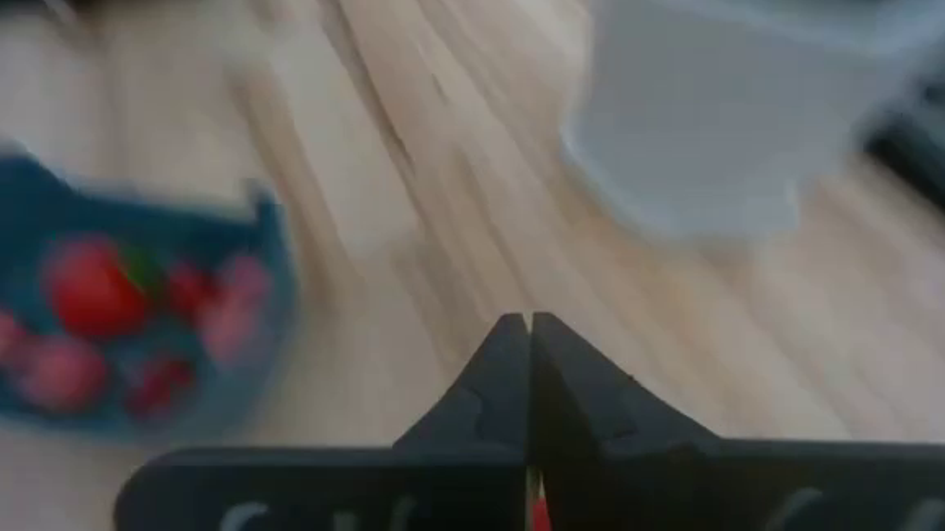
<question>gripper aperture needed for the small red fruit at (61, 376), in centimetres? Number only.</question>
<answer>3.6</answer>
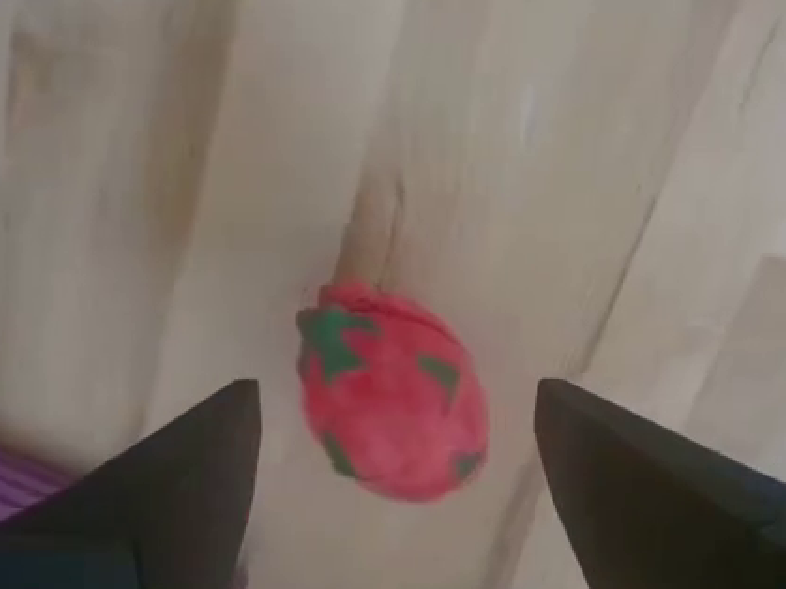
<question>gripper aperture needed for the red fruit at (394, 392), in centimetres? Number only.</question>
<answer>4.5</answer>
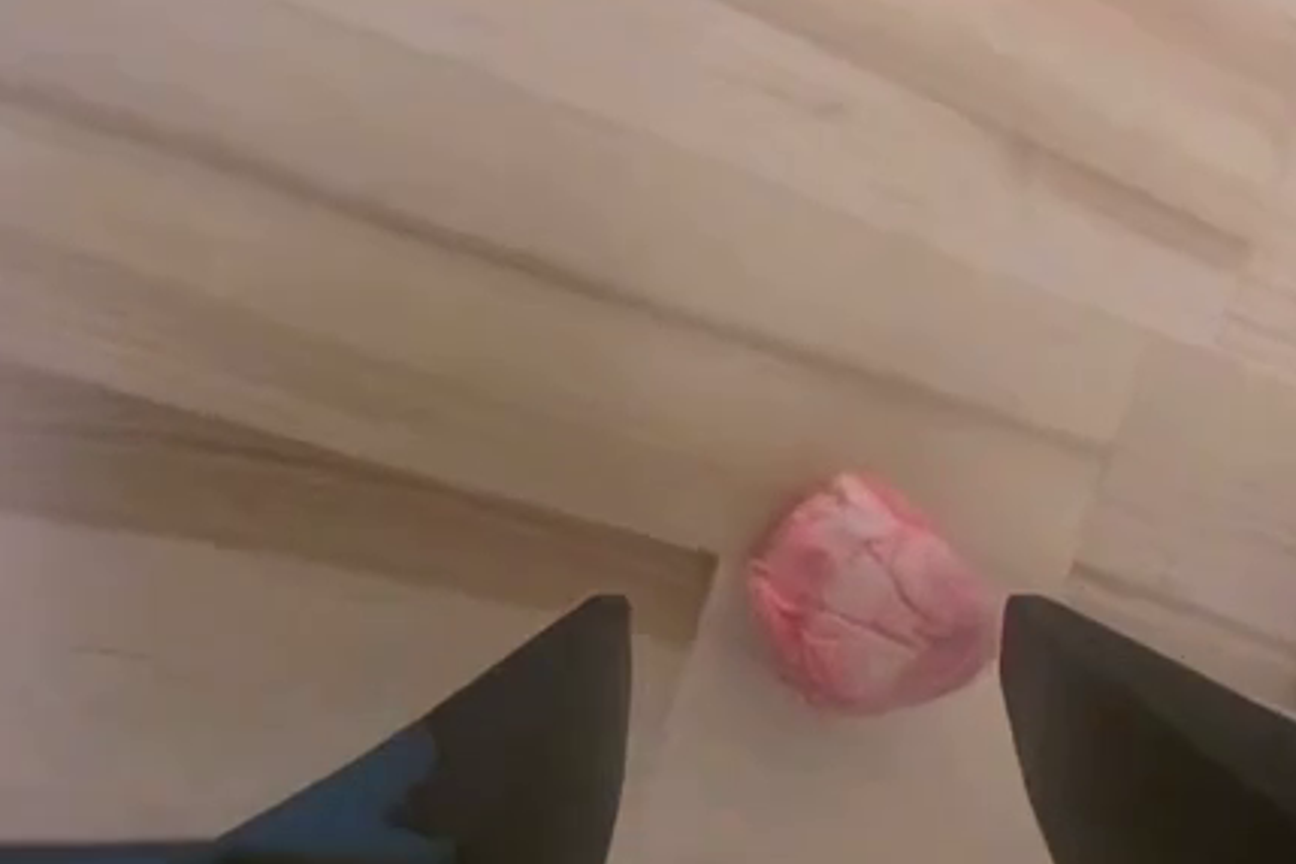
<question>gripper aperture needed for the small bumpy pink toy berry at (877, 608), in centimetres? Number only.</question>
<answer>2.9</answer>
